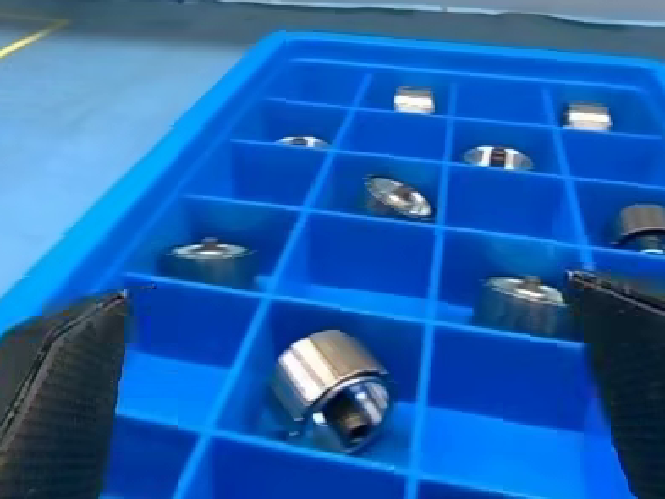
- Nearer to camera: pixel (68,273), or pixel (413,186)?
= pixel (68,273)
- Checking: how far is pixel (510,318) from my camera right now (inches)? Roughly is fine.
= 9
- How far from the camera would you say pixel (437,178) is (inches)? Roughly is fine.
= 12
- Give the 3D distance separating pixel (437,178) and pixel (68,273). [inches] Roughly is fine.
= 7
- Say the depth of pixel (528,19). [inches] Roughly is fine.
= 27
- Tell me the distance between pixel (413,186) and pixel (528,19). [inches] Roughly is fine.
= 19
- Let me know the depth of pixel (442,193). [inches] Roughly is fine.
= 11
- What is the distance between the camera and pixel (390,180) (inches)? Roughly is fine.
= 12
